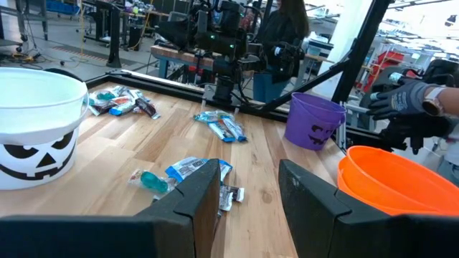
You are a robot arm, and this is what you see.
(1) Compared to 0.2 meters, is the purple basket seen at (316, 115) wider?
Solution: No
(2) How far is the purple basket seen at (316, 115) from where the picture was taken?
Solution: The camera is 0.576 meters from the purple basket seen at (316, 115).
